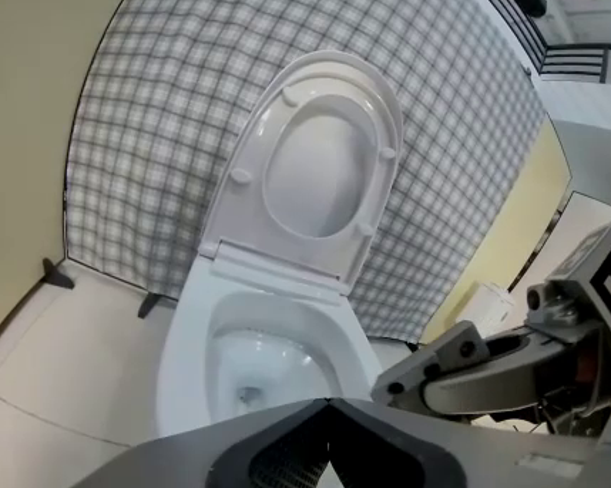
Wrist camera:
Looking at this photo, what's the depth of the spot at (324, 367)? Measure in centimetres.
42
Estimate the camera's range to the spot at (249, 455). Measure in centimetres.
4
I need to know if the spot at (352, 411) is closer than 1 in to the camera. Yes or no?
No
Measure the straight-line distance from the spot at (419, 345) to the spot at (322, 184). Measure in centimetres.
129
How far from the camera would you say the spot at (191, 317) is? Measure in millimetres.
272
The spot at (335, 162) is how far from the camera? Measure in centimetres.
51
